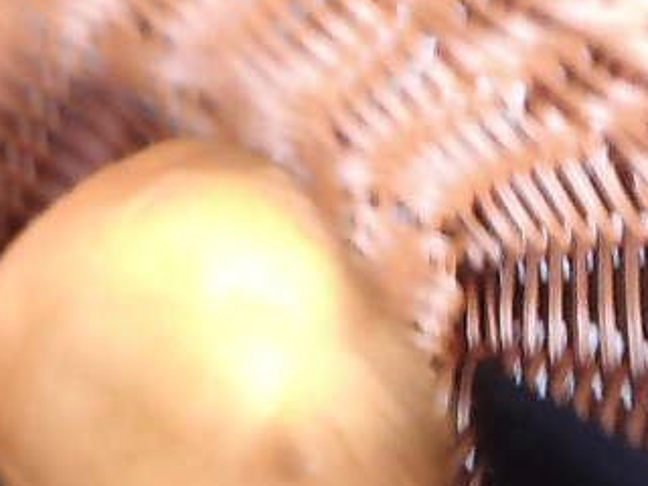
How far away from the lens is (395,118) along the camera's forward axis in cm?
20.7

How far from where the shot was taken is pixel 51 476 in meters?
0.095

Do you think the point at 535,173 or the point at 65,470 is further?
the point at 535,173

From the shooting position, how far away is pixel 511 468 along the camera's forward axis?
0.124m

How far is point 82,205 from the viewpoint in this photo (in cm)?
10.2

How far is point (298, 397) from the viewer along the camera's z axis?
3.82 inches

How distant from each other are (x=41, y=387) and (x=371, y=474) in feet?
0.118

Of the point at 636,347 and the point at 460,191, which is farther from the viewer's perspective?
the point at 460,191

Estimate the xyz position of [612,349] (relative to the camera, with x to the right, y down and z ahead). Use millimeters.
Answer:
(59, 22, 197)

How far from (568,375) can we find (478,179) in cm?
4.7

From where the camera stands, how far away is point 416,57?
189 mm

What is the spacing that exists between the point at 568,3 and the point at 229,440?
103 millimetres

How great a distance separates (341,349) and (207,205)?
0.070ft

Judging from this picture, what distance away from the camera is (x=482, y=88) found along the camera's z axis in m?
0.188

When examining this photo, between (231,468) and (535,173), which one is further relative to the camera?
(535,173)

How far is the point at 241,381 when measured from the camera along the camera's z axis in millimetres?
95

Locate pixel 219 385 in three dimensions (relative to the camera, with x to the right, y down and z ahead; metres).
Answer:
(-0.011, 0.015, 0.095)

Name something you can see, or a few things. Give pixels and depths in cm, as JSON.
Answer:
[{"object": "woven basket wall", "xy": [543, 229], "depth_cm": 21.3}, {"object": "tuber", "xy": [219, 412], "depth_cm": 9.5}]
